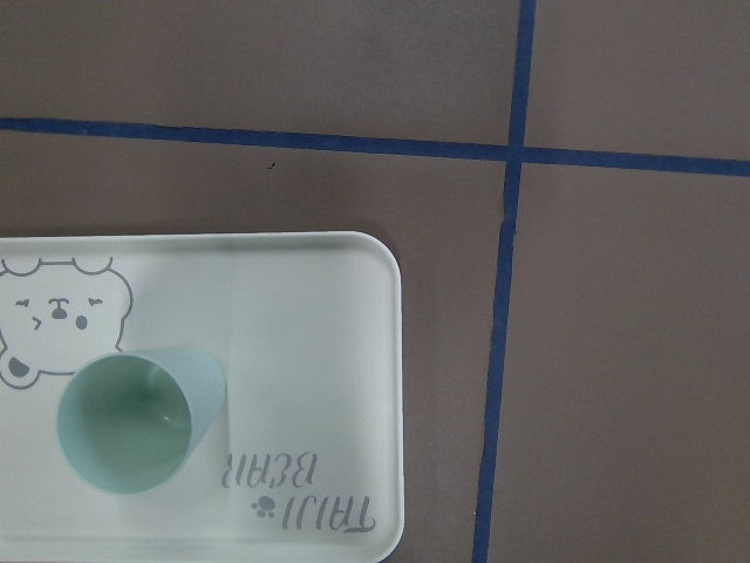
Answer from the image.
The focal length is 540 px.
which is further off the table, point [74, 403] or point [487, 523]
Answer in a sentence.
The one that's higher is point [74, 403].
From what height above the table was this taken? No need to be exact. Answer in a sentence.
The lens's height over the table is 14 in.
